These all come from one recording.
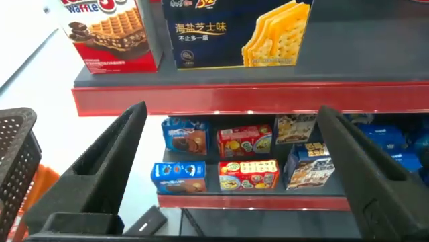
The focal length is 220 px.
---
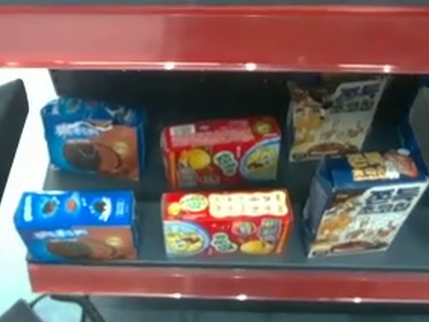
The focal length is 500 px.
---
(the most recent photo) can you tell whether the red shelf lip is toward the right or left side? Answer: right
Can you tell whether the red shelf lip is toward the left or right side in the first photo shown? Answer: right
